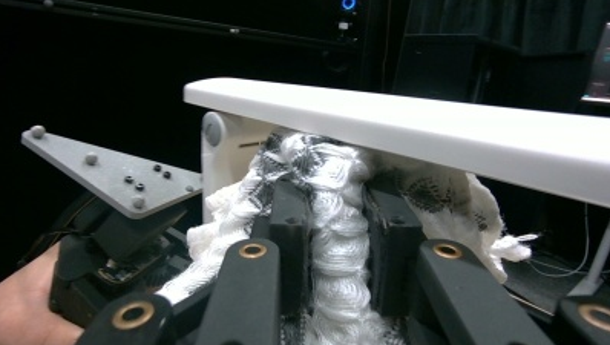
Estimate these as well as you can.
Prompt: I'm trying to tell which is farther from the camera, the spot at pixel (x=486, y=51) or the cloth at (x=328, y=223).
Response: the spot at pixel (x=486, y=51)

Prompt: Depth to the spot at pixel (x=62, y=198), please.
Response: 1.02 m

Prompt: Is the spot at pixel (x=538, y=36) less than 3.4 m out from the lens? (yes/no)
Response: yes

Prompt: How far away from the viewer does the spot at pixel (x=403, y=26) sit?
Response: 1.59 m

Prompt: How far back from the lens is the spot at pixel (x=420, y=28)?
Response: 2.43 m

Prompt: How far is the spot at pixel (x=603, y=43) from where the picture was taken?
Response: 1.51 m

